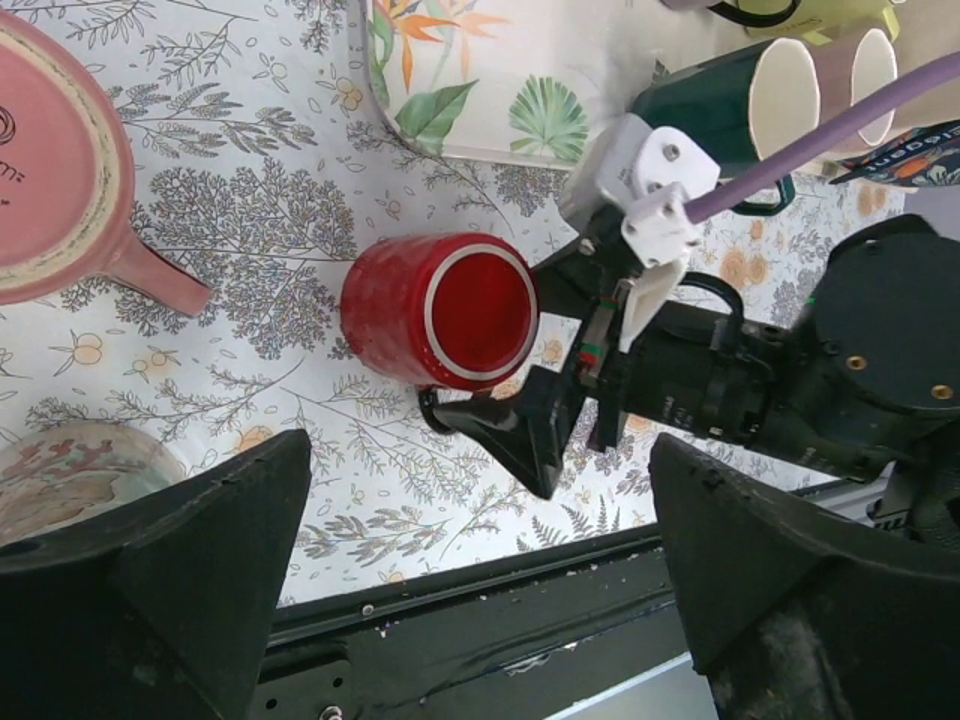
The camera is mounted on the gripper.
### If you nudge a selection box from the teal mug at pixel (741, 104) to the salmon-pink mug at pixel (65, 149) on this image using arrow keys, do you press right or left?
left

### Pushing it away from the image centre, which direction does the teal mug at pixel (741, 104) go: left or right?
right

### Using a camera frame where z increases straight out from the lens, is the z value of the teal mug at pixel (741, 104) larger than that of the salmon-pink mug at pixel (65, 149)?
yes

